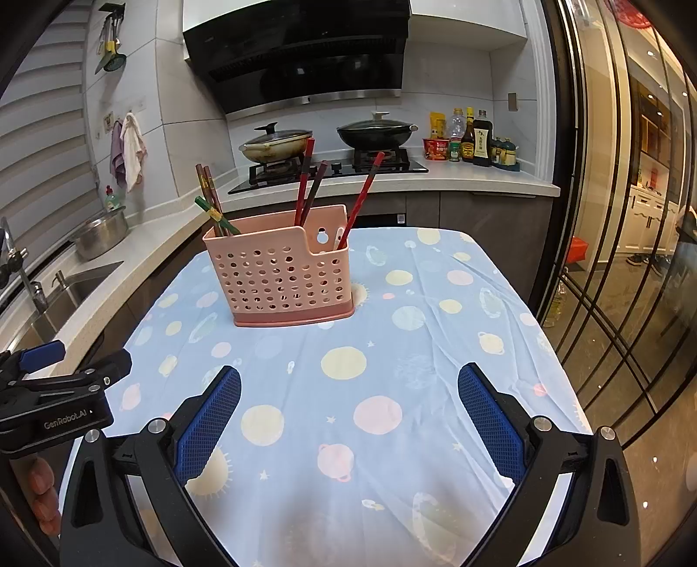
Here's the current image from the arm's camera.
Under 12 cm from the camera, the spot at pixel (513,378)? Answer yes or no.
no
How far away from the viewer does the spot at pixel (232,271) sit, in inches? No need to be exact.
roughly 13 in
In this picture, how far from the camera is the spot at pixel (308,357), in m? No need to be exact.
roughly 0.33 m
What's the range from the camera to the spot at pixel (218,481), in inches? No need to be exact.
roughly 8 in
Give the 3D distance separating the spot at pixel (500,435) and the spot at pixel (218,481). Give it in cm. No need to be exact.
roughly 26 cm
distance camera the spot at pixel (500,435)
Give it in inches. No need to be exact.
roughly 3 in
